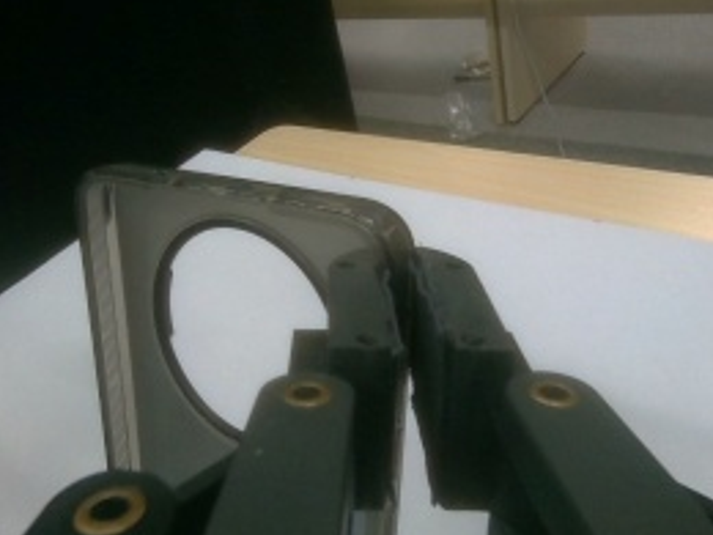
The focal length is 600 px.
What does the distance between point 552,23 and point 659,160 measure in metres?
0.57

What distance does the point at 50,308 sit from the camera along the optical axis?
17.43 inches

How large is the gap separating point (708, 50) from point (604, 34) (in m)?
0.38

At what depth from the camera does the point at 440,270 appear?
105mm

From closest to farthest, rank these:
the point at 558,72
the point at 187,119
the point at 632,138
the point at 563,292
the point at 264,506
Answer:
the point at 264,506 → the point at 563,292 → the point at 187,119 → the point at 632,138 → the point at 558,72

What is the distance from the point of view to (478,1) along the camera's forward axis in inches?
65.20

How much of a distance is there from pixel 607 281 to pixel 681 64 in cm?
194.2

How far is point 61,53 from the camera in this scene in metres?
1.04

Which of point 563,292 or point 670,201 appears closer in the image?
point 563,292

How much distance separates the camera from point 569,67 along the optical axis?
6.693ft

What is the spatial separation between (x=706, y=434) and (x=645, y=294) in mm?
88

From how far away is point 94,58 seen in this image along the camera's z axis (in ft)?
3.63

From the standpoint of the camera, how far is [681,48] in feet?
6.59

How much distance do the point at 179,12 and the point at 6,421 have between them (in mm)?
1162

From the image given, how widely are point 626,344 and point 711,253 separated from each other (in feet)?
0.28

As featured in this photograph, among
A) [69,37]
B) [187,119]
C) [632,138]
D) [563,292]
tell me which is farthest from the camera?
[632,138]

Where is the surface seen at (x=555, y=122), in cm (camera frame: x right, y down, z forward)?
(60.3, -44.2, 181.8)

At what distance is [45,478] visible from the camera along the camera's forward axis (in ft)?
1.04

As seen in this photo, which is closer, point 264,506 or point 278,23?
point 264,506

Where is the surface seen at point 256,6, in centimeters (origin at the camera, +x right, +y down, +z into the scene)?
(-23.9, -62.2, 140.2)

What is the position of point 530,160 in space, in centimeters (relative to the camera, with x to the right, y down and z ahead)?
(14.0, -8.6, 48.4)

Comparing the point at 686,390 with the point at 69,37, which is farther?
the point at 69,37

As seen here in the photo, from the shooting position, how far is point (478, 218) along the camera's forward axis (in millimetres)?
411
